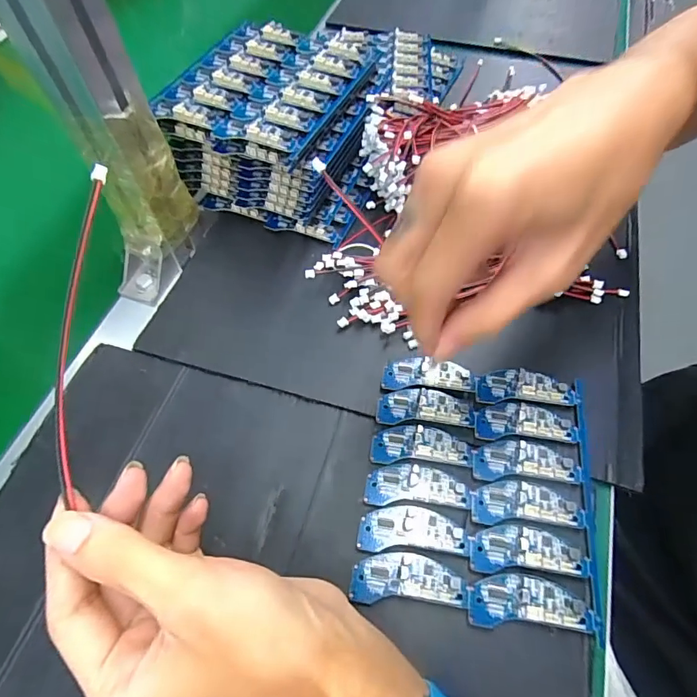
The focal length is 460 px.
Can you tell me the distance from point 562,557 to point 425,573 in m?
0.078

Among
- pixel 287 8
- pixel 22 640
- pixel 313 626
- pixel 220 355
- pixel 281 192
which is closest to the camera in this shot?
pixel 313 626

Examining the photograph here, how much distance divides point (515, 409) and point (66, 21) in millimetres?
337

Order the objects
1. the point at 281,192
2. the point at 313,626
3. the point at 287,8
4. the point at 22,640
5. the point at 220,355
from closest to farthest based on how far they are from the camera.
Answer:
the point at 313,626 < the point at 22,640 < the point at 220,355 < the point at 281,192 < the point at 287,8

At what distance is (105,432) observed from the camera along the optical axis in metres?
0.297

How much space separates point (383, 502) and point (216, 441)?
11.6 centimetres

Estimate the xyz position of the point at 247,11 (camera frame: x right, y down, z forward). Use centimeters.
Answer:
(-22.8, -75.7, 102.6)

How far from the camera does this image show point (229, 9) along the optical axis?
0.988m

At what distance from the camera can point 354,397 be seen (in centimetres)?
31.9

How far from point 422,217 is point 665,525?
316 mm

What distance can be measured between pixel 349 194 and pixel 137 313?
0.702ft

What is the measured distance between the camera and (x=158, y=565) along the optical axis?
0.549ft

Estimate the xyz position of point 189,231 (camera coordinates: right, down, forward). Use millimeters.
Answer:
(-133, -98, 382)

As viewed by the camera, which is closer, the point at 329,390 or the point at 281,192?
the point at 329,390

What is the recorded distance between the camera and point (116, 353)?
1.131ft

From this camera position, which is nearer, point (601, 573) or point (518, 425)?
point (601, 573)

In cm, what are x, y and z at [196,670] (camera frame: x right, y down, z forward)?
(-5.4, 11.4, 16.1)

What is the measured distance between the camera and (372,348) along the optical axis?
0.339 metres

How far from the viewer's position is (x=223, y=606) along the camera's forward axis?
0.162 meters

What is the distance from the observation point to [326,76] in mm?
371

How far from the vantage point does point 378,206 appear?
41.8 cm

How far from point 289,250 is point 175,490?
244 mm

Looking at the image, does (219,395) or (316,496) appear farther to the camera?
(219,395)
